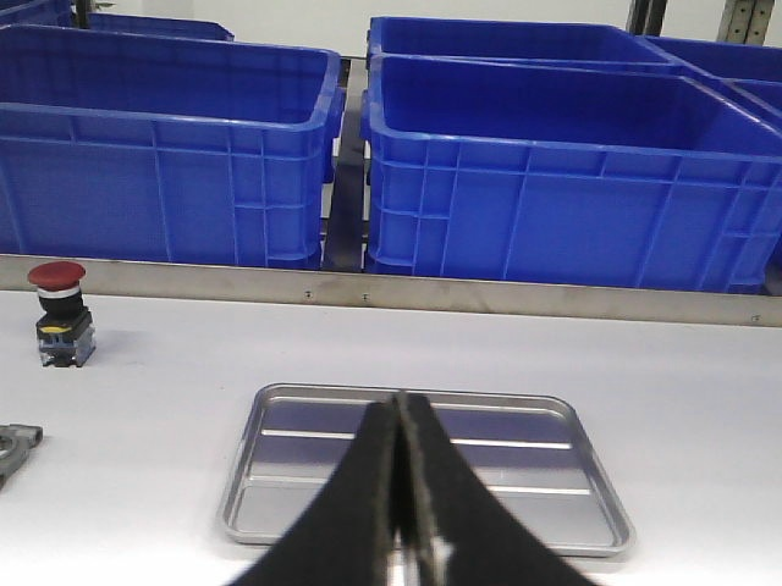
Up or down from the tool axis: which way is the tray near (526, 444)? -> Down.
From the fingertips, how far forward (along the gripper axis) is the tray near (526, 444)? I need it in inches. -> 10.2 in forward.
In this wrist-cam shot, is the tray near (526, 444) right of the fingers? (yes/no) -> yes
